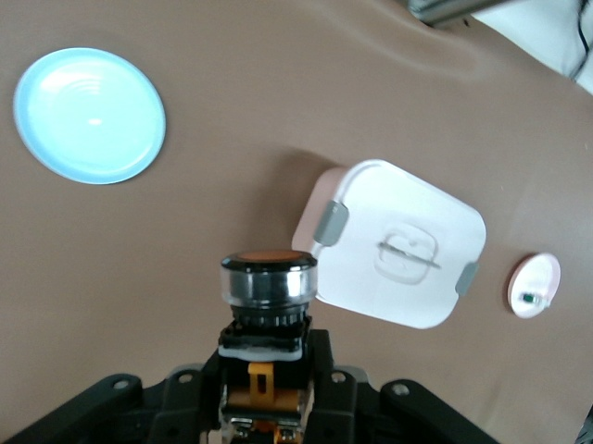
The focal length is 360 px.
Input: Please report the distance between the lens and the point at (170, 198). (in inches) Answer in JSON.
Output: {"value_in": 23.2}
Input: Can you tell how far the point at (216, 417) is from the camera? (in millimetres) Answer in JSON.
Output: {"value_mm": 98}
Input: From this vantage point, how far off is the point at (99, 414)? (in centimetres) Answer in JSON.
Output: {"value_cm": 9.7}
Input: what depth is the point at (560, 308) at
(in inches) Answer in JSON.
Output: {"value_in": 42.1}
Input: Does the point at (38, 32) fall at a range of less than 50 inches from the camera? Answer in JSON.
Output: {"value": true}
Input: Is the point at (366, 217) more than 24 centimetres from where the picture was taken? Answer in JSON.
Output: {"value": true}
